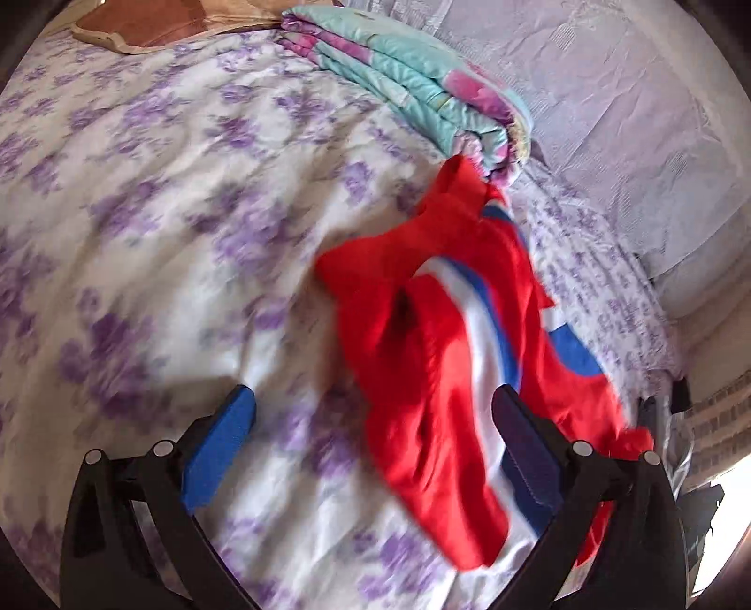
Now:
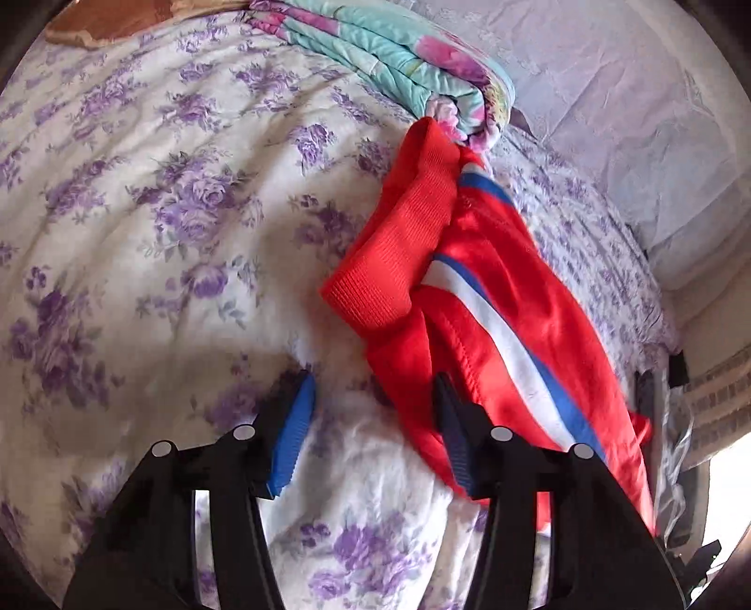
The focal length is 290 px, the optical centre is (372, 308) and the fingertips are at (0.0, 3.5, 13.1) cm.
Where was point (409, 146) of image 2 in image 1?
[439, 184]
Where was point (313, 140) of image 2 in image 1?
[358, 178]
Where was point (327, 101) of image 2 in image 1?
[365, 136]
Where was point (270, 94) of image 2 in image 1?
[311, 125]
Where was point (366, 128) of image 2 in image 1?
[401, 164]
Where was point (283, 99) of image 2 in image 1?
[324, 131]
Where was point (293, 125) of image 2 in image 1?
[337, 161]
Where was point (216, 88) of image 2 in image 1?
[259, 114]
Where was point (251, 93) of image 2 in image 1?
[292, 122]
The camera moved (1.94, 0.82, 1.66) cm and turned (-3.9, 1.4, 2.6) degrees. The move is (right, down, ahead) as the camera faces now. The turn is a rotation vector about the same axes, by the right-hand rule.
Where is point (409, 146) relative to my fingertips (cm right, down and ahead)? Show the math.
Same point in image 1: (439, 184)
Lens distortion: too large to triangulate
Depth ≈ 19.2 cm
Right of the camera ≈ 2.7 cm
Down from the camera ≈ -12.1 cm
From the fingertips = (right, down, depth) - fingertips = (2.7, -12.1, 19.2) - (0.0, 3.5, 13.1) = (2.7, -15.6, 6.1) cm
Between the fingers? no
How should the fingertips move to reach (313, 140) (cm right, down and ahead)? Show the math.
Same point in image 1: (358, 178)
Lens distortion: too large to triangulate
Depth ≈ 17.5 cm
Right of the camera ≈ -4.1 cm
Down from the camera ≈ -11.7 cm
From the fingertips = (right, down, depth) - fingertips = (-4.1, -11.7, 17.5) - (0.0, 3.5, 13.1) = (-4.1, -15.2, 4.4) cm
Between the fingers? no
